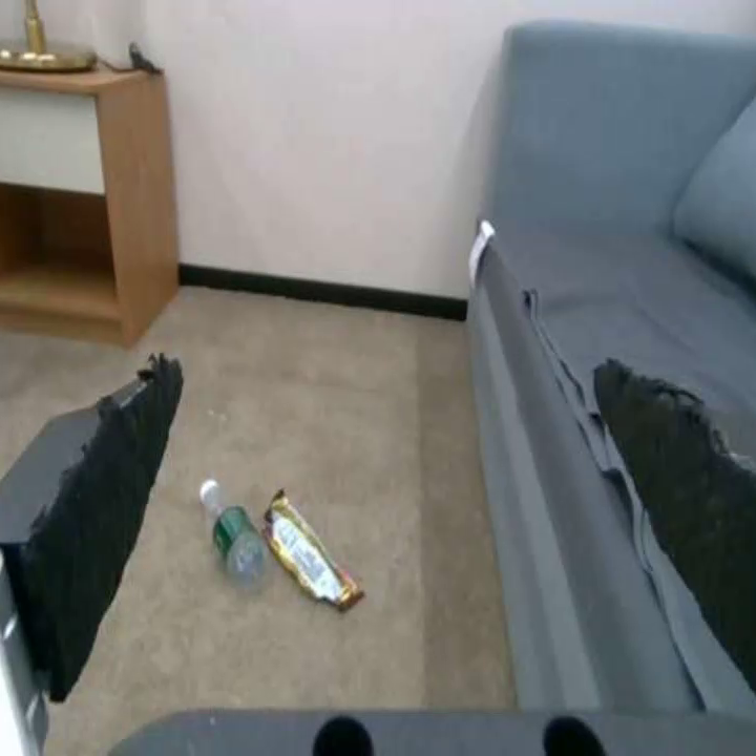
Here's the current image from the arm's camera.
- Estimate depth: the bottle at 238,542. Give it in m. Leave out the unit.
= 0.732
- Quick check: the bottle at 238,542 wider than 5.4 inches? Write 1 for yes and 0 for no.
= 0
